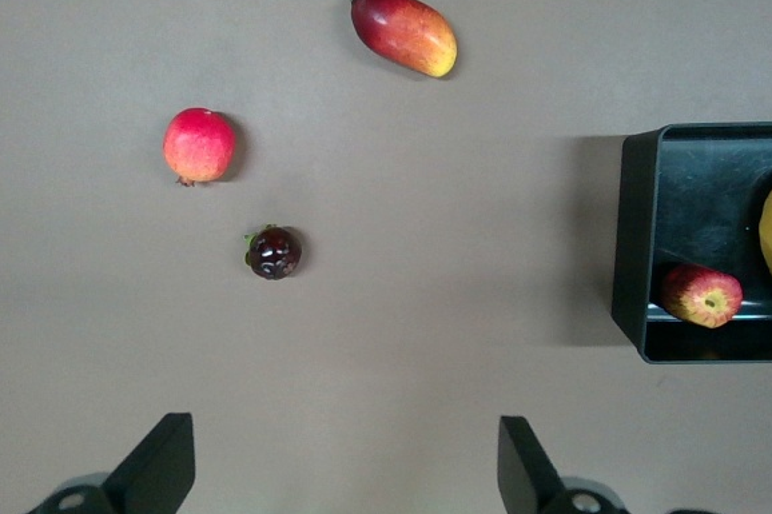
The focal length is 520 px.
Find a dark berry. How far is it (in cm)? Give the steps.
Location: (274, 251)
Edge pixels: (253, 270), (290, 233)
Size in the image = √((290 - 253)² + (270 - 233)²) = 52 px
Real size ≈ 5.8 cm
Distance from the camera = focal length · real size / size in the image = 520 · 5.8 / 52 = 58.0 cm
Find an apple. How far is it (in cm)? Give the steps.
Location: (701, 295)
Edge pixels: (692, 321), (708, 269)
Size in the image = √((708 - 692)² + (321 - 269)²) = 54 px
Real size ≈ 5.9 cm
Distance from the camera = focal length · real size / size in the image = 520 · 5.9 / 54 = 56.8 cm
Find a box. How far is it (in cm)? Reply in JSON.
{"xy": [696, 180], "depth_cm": 59.0}
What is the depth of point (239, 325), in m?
0.648
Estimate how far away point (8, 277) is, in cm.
64.8
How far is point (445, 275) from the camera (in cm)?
62.3
